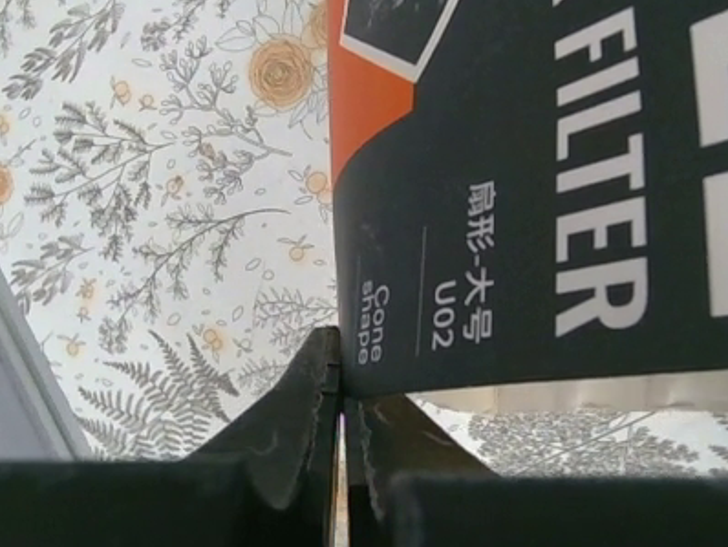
The range from the camera to the spot at pixel column 522, row 116 is three inches.
Measured from the camera, the spot at pixel column 397, row 257 is four inches away.
Of the two, the spot at pixel column 238, row 165 and the spot at pixel column 657, row 125, the farther is the spot at pixel column 238, row 165.
The depth at the spot at pixel column 388, row 132 is four inches.
Measured from the camera, the spot at pixel column 107, row 32 is seventeen inches away.
